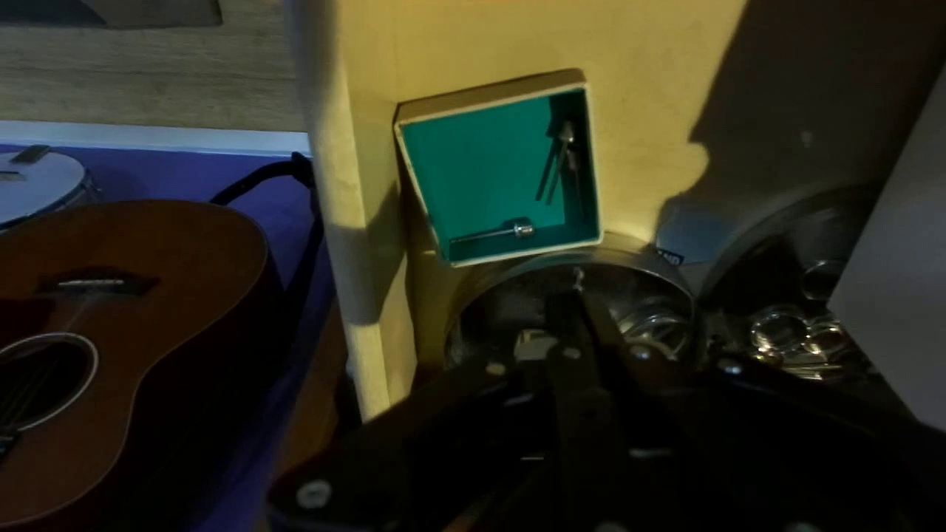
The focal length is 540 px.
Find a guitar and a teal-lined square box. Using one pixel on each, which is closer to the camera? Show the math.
Guitar: at (143, 290), depth ≈ 61.5 cm
Teal-lined square box: at (488, 135), depth ≈ 20.6 cm
Compare the depths: 20.6 < 61.5
Answer: teal-lined square box
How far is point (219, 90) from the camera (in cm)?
123.5
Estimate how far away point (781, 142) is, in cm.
21.3
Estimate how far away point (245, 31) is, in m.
1.146
